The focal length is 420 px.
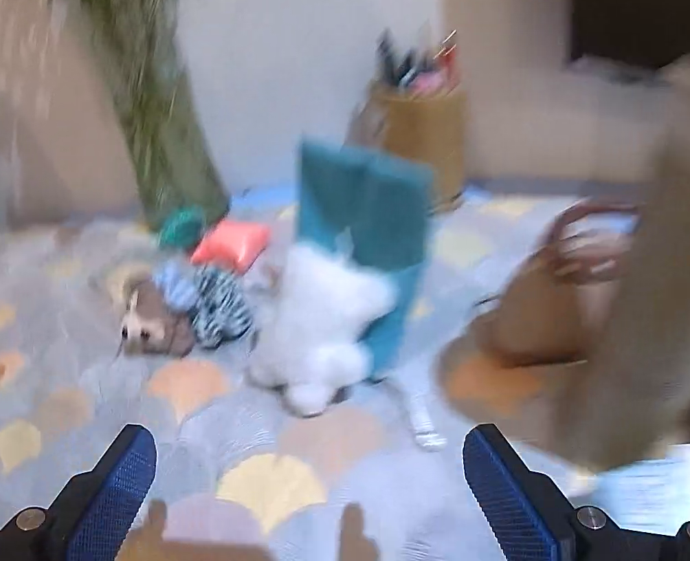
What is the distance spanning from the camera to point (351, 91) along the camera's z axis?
0.40m

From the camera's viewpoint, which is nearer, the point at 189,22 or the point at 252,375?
the point at 252,375

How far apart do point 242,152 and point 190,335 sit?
0.26m

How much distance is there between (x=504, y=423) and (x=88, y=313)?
0.33 metres

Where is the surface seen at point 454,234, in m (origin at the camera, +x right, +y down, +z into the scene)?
(0.094, -0.040, 0.353)

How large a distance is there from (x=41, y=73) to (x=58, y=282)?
257mm

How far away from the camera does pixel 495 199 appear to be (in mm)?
410

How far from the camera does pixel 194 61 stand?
1.235ft

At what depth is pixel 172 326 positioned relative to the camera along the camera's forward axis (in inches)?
10.27

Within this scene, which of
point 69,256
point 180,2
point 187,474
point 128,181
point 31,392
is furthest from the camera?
point 128,181

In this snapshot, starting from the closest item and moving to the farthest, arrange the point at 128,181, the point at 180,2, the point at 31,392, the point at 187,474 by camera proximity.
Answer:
the point at 187,474, the point at 31,392, the point at 180,2, the point at 128,181

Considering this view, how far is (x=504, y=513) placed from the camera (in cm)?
8.1

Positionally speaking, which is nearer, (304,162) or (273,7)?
(304,162)

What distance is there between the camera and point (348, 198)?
8.78 inches

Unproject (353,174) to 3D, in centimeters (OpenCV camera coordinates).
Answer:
(0.5, -5.4, 21.4)

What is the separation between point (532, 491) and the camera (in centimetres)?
7.6

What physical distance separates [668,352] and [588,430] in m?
0.07

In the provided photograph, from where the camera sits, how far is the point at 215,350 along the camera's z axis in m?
0.28

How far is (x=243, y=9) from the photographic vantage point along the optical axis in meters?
0.35

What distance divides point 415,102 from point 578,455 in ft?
0.92

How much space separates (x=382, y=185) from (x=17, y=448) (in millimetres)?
292

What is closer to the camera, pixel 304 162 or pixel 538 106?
pixel 304 162

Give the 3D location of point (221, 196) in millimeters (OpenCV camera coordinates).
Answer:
(-125, -87, 419)
